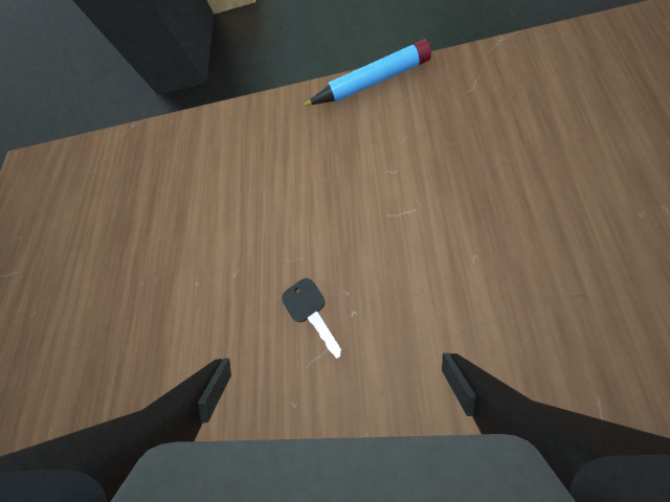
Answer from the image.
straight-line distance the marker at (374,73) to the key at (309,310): 19 centimeters
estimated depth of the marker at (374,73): 26 centimeters
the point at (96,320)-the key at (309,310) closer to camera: The key at (309,310)
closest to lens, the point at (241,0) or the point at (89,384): The point at (89,384)
